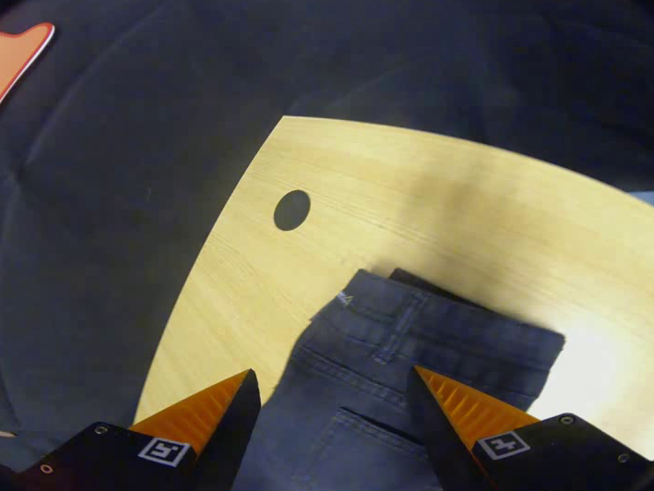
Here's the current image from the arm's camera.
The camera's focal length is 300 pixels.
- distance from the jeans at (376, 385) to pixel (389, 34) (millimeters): 492
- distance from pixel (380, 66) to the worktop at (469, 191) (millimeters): 291
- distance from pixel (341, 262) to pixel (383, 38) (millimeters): 379
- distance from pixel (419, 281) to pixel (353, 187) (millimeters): 132
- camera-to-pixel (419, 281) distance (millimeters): 227
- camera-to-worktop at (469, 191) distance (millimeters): 232
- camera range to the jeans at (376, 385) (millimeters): 183
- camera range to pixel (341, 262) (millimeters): 272
